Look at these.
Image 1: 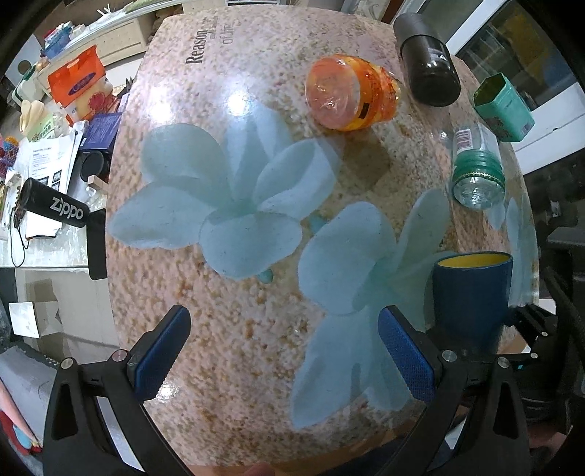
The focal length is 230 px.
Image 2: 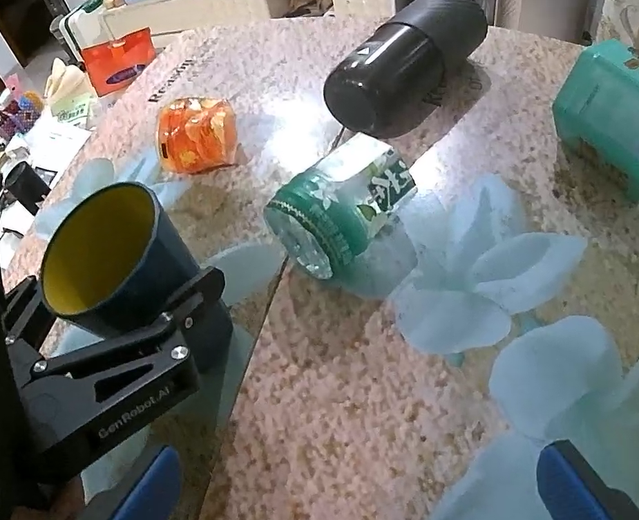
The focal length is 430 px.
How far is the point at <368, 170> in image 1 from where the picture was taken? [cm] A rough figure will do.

18 centimeters

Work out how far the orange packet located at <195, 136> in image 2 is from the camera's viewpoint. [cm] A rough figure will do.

32 centimeters

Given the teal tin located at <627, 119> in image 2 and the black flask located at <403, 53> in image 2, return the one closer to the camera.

The teal tin

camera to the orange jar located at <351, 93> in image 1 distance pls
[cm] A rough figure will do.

13 centimeters

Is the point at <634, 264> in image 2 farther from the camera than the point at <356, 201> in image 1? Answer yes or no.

Yes

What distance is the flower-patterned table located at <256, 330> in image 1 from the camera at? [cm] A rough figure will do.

15 centimeters

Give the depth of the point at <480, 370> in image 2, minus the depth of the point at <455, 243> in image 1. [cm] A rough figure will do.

5 centimeters

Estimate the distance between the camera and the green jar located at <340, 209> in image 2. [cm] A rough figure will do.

24 centimeters

